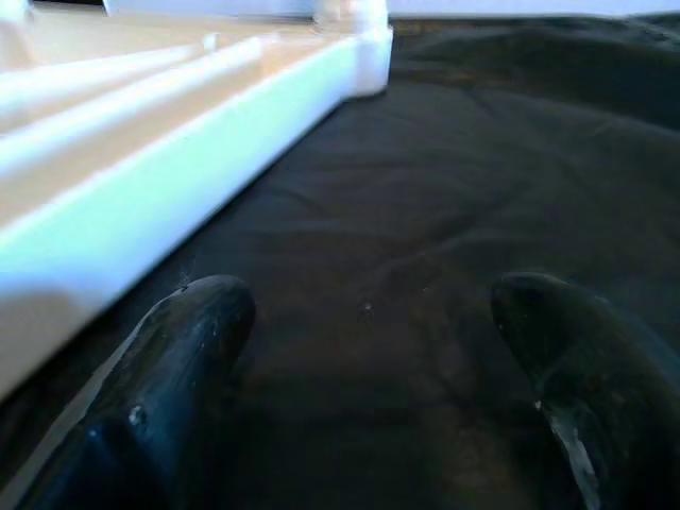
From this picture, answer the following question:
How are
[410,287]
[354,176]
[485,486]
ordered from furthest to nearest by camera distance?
[354,176] > [410,287] > [485,486]

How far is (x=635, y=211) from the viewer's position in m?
0.162

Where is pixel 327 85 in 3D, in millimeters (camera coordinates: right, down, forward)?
(-5, -84, 221)

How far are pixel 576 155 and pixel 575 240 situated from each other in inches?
2.94

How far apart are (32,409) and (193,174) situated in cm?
7.8

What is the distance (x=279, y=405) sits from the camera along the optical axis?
101 millimetres

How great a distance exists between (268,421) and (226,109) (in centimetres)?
10.4

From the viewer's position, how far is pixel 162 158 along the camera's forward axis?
125 millimetres

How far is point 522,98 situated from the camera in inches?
10.77

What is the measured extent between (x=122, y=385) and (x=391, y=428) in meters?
0.059

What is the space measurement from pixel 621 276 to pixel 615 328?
0.077m

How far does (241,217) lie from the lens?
0.167 meters

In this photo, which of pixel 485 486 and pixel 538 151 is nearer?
pixel 485 486

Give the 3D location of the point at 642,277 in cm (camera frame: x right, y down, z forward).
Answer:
(9.4, 0.9, 13.2)

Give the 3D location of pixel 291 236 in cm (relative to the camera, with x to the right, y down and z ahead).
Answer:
(-1.7, -0.5, 15.6)

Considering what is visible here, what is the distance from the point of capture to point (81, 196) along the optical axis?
103 mm

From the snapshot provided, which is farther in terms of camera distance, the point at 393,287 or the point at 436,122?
the point at 436,122

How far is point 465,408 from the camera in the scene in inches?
3.90

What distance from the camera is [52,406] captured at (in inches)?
3.87

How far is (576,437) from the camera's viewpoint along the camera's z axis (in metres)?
0.072

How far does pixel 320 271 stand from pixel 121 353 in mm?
79

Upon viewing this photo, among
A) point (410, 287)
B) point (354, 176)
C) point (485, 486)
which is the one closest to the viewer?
point (485, 486)

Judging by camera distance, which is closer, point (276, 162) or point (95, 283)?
point (95, 283)
